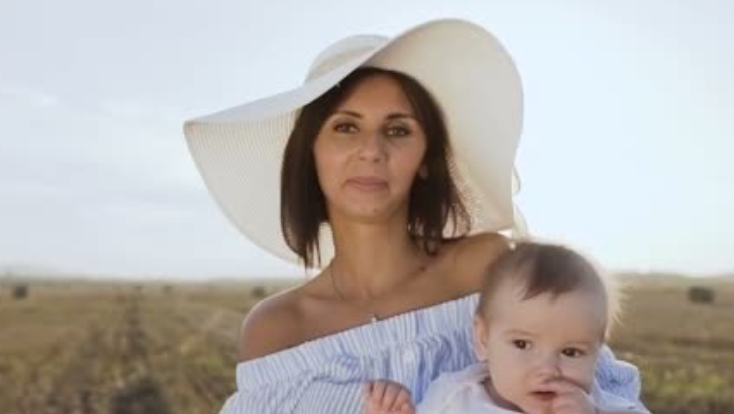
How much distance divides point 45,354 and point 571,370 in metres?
15.5

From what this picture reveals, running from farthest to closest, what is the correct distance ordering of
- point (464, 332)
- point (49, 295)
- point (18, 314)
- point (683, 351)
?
point (49, 295) > point (18, 314) > point (683, 351) > point (464, 332)

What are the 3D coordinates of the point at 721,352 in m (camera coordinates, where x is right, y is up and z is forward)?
(5.23, -2.15, 15.34)

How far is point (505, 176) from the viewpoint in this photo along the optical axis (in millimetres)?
3253

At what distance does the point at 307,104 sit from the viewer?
3.11 m

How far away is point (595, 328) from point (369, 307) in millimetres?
900

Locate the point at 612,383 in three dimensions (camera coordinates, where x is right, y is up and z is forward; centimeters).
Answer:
(63, -45, 265)

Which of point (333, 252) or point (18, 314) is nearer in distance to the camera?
point (333, 252)

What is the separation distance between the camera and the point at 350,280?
322 centimetres

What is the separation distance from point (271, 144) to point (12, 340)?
60.4 ft

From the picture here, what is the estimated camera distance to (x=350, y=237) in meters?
3.24

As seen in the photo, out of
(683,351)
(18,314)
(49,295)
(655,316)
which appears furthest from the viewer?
(49,295)

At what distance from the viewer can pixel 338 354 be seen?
2.86m

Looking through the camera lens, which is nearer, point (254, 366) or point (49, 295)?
point (254, 366)

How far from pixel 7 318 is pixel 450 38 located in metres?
27.4

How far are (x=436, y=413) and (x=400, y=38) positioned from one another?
1.17 metres

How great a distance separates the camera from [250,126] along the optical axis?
11.1 ft

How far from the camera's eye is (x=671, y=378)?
11864mm

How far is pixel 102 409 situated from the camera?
10.1m

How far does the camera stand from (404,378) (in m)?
2.75

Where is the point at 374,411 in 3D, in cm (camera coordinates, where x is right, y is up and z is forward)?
(2, -47, 241)

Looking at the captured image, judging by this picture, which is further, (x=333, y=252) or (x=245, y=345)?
(x=333, y=252)

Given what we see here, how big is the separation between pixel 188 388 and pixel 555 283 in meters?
9.33
